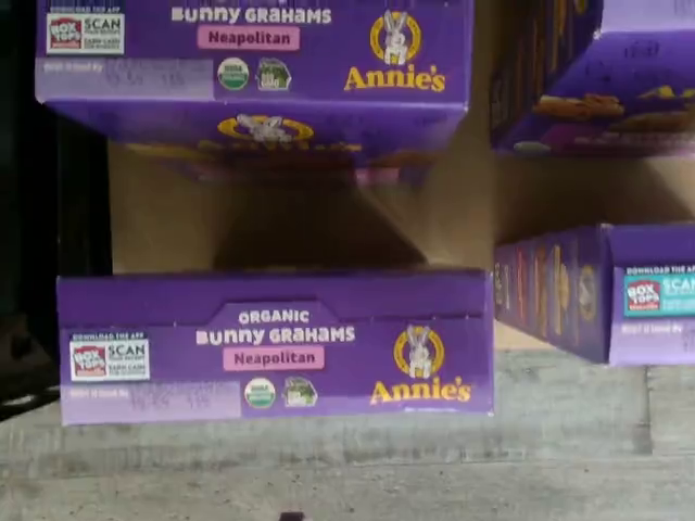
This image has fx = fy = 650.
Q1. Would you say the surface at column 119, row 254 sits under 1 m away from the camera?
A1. yes

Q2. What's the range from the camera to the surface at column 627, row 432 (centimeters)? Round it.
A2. The camera sees the surface at column 627, row 432 at a depth of 47 cm.

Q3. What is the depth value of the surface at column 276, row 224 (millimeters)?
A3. From the lens, the surface at column 276, row 224 is about 405 mm away.

